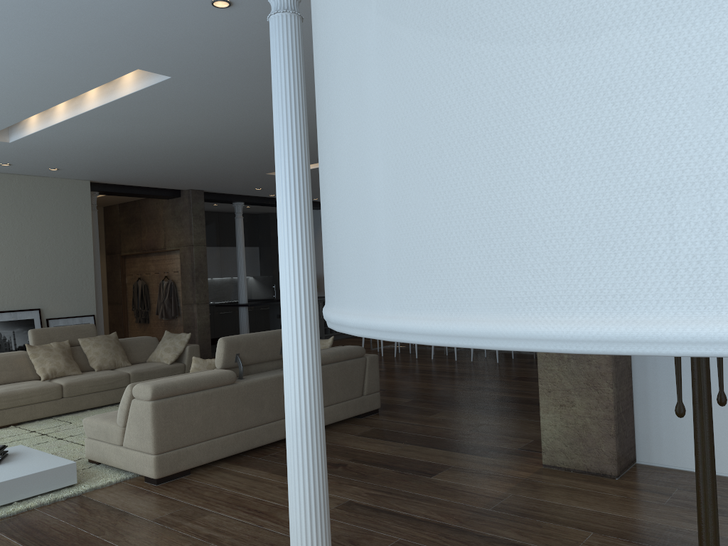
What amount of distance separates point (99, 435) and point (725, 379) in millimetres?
4446

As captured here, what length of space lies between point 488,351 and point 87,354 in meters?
6.17

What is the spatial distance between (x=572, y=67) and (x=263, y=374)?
5231 millimetres

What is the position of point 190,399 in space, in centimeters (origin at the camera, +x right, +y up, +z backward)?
(-127, -92, -460)

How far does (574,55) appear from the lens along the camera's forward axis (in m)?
0.31

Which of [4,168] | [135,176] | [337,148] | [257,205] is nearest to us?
[337,148]

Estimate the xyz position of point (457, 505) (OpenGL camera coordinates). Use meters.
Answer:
(0.56, -1.38, -3.75)

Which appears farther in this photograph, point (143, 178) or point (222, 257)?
point (222, 257)

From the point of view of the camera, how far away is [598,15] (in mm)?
301

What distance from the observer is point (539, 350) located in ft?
1.06

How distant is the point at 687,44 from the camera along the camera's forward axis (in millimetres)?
282

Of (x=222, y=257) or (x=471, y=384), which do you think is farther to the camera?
(x=222, y=257)

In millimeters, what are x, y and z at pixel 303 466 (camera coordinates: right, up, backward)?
(-270, -869, -2838)

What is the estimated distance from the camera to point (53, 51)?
4.24 metres

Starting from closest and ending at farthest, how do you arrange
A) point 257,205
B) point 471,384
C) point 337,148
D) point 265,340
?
point 337,148 < point 265,340 < point 471,384 < point 257,205

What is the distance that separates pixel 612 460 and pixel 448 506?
1.17 meters

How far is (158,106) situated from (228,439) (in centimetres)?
302

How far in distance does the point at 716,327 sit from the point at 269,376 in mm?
5119

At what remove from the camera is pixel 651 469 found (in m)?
4.23

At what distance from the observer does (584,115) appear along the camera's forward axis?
31 centimetres

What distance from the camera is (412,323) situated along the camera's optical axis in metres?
0.38

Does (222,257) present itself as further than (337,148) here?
Yes

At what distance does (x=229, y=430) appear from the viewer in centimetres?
487
